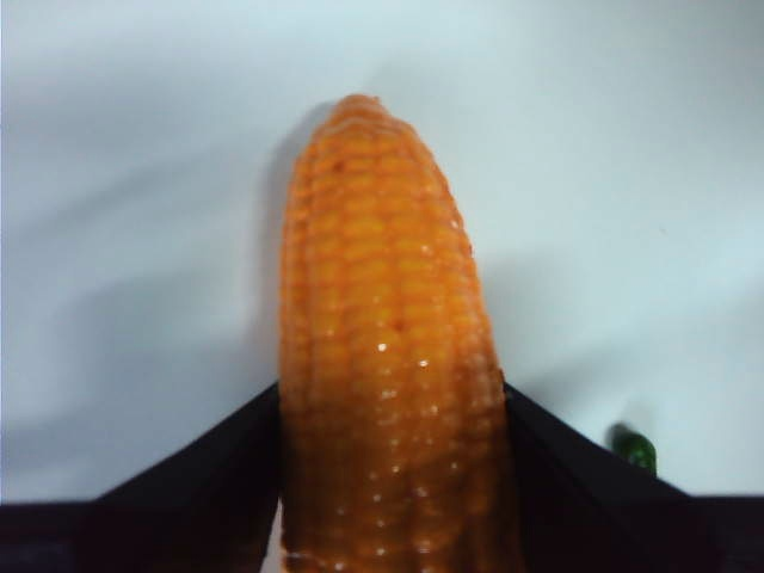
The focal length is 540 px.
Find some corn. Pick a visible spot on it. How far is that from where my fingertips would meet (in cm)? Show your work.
Where the fingertips would meet: at (390, 396), depth ≈ 13.3 cm
Corn: at (399, 484), depth ≈ 9.0 cm
Forward = object depth - fingertip depth = 9.0 - 13.3 = -4.3 cm
Right of the fingertips ≈ 0.1 cm
Down from the fingertips ≈ 0.6 cm
Straight-line distance = √(forward² + right² + down²) = √((-4.3)² + 0.1² + 0.6²) = 4.3 cm
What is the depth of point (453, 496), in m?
0.092
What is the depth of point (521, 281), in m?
0.154
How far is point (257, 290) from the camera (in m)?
0.144
